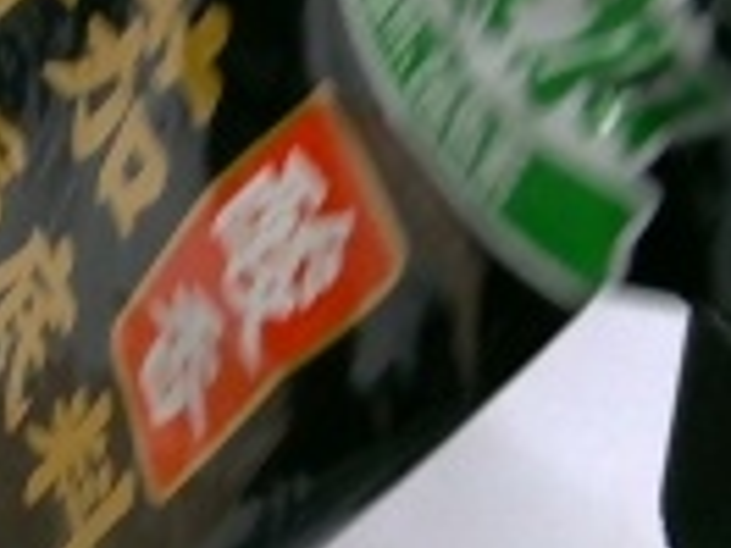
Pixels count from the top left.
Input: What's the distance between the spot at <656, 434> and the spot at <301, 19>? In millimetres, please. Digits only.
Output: 265
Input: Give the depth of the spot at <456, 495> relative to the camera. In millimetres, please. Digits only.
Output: 294
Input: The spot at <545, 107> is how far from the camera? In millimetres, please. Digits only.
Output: 72
